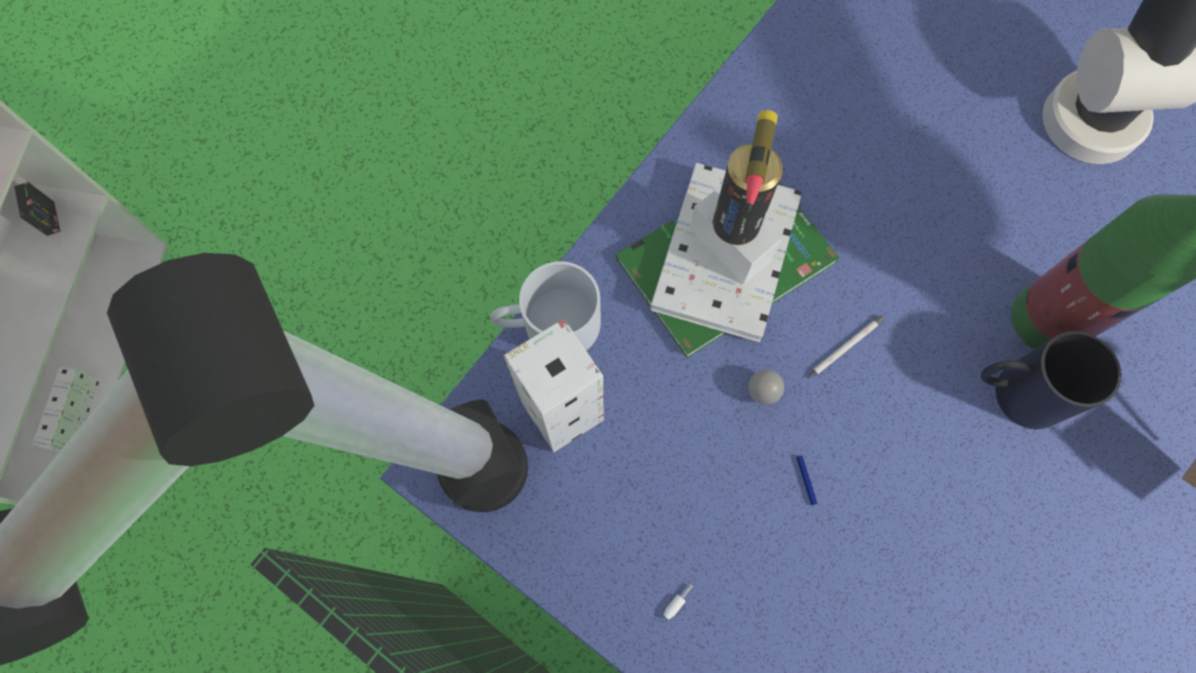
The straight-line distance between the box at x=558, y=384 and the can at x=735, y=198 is 256 mm.
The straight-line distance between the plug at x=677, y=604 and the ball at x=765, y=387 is 253 mm.
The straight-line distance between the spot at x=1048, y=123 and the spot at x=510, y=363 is 766 mm.
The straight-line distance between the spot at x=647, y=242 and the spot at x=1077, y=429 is 536 mm.
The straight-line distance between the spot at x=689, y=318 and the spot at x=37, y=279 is 1399 mm.
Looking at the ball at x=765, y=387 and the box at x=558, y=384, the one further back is the ball.
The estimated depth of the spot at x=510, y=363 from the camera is 813 mm.
